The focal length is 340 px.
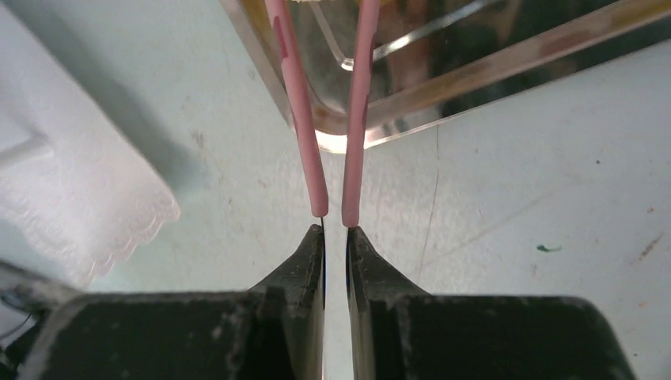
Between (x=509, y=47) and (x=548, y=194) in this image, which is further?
(x=548, y=194)

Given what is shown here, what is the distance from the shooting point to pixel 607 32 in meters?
0.136

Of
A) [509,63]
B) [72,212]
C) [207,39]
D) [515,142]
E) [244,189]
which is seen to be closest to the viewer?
[509,63]

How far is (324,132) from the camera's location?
19.9 cm

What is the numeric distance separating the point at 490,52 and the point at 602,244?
0.408 feet

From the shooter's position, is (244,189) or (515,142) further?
(244,189)

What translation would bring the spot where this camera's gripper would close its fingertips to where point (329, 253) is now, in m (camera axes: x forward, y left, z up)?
(0.111, 0.006, -0.030)

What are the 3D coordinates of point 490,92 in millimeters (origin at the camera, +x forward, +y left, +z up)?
(157, -71, 46)

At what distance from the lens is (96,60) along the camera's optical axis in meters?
0.241

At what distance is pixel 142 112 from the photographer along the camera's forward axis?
0.822 feet

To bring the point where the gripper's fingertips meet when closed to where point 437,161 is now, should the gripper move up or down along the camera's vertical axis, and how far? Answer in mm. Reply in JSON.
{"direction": "up", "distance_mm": 35}

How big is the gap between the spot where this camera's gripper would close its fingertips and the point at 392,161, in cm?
7.3

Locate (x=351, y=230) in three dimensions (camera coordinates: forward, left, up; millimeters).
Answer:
(135, -5, -16)

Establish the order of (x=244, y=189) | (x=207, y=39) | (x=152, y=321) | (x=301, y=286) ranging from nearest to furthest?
(x=152, y=321)
(x=301, y=286)
(x=207, y=39)
(x=244, y=189)

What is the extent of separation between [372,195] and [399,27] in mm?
100

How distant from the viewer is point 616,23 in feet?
0.443

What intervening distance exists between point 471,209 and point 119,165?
278mm

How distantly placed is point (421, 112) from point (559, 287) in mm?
143

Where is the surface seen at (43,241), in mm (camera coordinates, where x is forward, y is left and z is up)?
(368, 322, -56)

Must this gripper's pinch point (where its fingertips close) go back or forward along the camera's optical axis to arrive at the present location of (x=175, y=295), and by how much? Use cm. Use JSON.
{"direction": "back", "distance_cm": 11.5}

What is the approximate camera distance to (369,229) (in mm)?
235

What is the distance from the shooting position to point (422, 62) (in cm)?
17.1

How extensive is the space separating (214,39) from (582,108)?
20.1 centimetres

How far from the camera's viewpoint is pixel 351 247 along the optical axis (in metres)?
0.117

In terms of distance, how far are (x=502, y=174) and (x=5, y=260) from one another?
63.4 centimetres

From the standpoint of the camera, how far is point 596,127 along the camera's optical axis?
160 millimetres

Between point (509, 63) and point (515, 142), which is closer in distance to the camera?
point (509, 63)
